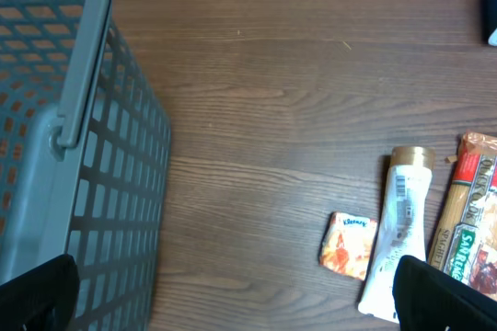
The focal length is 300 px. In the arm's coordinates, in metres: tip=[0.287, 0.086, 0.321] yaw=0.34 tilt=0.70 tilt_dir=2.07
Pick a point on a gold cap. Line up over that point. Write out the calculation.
Gold cap: pixel (412, 155)
Where the gripper would land: (262, 246)
Offset right in the picture ≈ 0.186 m
Offset up in the picture ≈ 0.109 m
Picture right, in the arm's axes = (cos(yaw), sin(yaw)) = (cos(0.34), sin(0.34)) = (0.943, 0.333)
Picture up, in the arm's axes = (-sin(yaw), cos(yaw)) = (-0.333, 0.943)
Move = offset right × picture right + offset up × picture up = 0.186 × (0.943, 0.333) + 0.109 × (-0.333, 0.943) = (0.139, 0.165) m
Goal = tip + move = (0.287, 0.086) + (0.139, 0.165) = (0.426, 0.251) m
Distance to move = √(0.139² + 0.165²) = 0.216 m
Lined up to begin with (within 0.02 m)? 0.216 ≥ 0.02, so no
